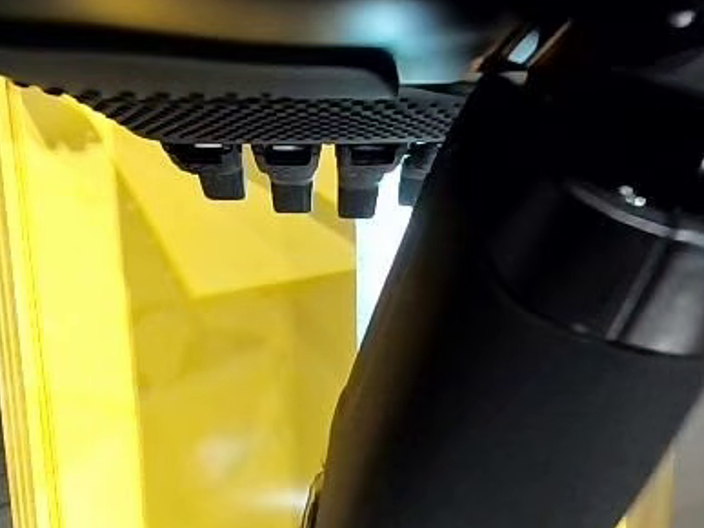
(1) How far does the camera sit from pixel [46, 50]? Use a full sentence.
Solution: Measured from the camera, pixel [46, 50] is 6.1 cm away.
(2) I want to know how far pixel [266, 386] is from the camera. Use a full sentence.
Solution: The camera is separated from pixel [266, 386] by 61.5 cm.
(3) Give the depth of pixel [588, 355] relative to the camera. Use a full sentence.
Solution: In this image, the depth of pixel [588, 355] is roughly 6.2 cm.
(4) Pixel [592, 348] vs pixel [39, 477]: is the first one nearer the camera? Return a boolean.
Solution: true
(5) Does pixel [128, 57] appear deeper in the image than pixel [39, 164]? Return a boolean.
Solution: false
(6) Judging from the image, how far is pixel [266, 386] from pixel [588, 355]? Use a full sentence.
Solution: Pixel [266, 386] and pixel [588, 355] are 58.0 cm apart.
(7) How far would I have to move to get from pixel [592, 348] to pixel [128, 57] in a straight line? Use a full sentence.
Solution: distance from pixel [592, 348] to pixel [128, 57] is roughly 6.2 cm
